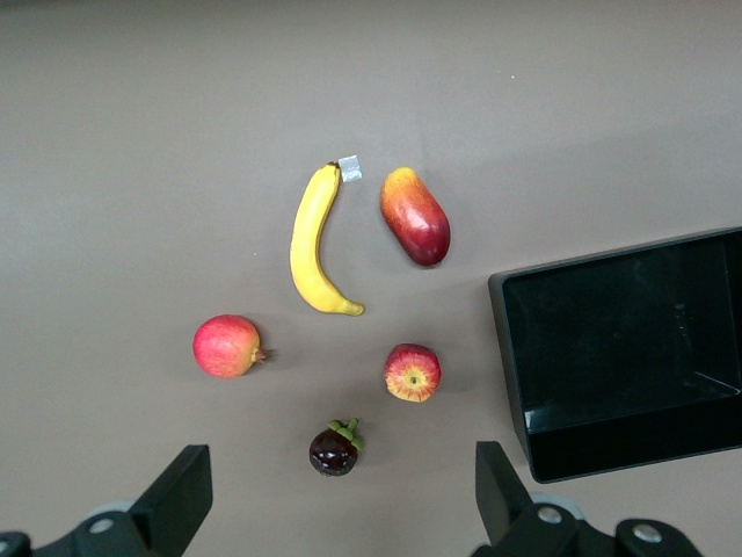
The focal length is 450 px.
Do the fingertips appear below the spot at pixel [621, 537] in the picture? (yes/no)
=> No.
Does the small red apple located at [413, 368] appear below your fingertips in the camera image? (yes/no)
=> No.
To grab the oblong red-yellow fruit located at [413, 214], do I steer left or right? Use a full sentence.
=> Relative to the gripper, the oblong red-yellow fruit located at [413, 214] is on the right.
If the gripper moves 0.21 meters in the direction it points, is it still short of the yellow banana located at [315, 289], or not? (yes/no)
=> yes
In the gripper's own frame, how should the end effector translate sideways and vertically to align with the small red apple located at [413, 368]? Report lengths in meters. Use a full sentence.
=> The alignment correction needed for the small red apple located at [413, 368] in the gripper's frame is 0.055 meters right and 0.068 meters down.
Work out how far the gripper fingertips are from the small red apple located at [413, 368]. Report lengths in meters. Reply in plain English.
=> Straight-line range from the fingertips to the small red apple located at [413, 368]: 0.366 meters.
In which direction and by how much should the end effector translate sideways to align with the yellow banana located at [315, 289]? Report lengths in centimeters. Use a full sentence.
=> The off-center distance of the yellow banana located at [315, 289] from the gripper centerline is 6.2 centimeters left.
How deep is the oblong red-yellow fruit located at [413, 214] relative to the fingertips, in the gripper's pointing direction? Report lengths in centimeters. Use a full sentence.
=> Projected onto the approach axis, the distance from the fingertips to the oblong red-yellow fruit located at [413, 214] comes to 36.0 centimeters.
